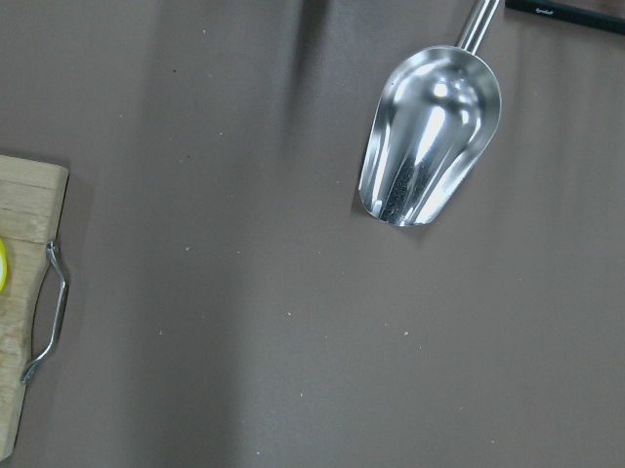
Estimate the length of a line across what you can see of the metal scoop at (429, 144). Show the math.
Real span ~ 18.5 cm
Edge pixels: (407, 226), (460, 34)
Span in the image = sqrt((460 - 407)**2 + (226 - 34)**2) = 199 px
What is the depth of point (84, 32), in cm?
39.0
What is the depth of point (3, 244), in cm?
35.8
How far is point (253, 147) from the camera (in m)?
0.394
